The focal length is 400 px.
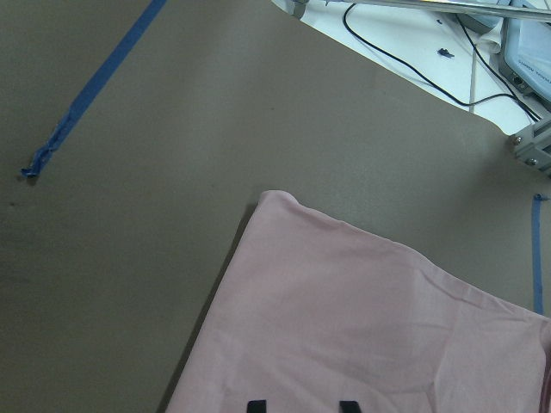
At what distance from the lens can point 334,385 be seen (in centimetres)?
25.5

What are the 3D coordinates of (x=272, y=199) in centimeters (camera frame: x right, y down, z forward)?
(-0.3, -0.7, 29.5)

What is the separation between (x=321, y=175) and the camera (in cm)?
32.1

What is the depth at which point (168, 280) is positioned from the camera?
246 millimetres

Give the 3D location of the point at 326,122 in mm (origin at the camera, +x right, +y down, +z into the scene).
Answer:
(44, -74, 345)

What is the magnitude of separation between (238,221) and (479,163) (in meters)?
0.261

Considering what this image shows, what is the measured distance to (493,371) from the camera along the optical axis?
302mm

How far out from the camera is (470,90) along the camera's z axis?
626mm

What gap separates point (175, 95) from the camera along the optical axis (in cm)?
30.2

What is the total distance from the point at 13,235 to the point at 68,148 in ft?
0.210

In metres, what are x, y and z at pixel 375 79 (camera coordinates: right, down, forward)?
(0.097, -0.126, 0.391)

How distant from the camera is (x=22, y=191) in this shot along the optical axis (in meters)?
0.237

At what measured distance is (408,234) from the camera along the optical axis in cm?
32.8

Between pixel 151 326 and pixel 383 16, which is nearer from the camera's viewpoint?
pixel 151 326

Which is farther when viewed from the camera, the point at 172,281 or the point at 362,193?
the point at 362,193

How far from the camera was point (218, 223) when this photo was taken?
0.896 feet

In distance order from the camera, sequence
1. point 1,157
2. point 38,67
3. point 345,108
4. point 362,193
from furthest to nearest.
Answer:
1. point 345,108
2. point 362,193
3. point 38,67
4. point 1,157

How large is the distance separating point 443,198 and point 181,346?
256 millimetres

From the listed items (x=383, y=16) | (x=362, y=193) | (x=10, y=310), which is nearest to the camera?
(x=10, y=310)

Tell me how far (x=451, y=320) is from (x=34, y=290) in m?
0.284

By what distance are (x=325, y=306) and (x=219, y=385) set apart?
0.088 m

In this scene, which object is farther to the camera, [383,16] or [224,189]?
[383,16]

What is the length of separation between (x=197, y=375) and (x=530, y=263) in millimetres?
312
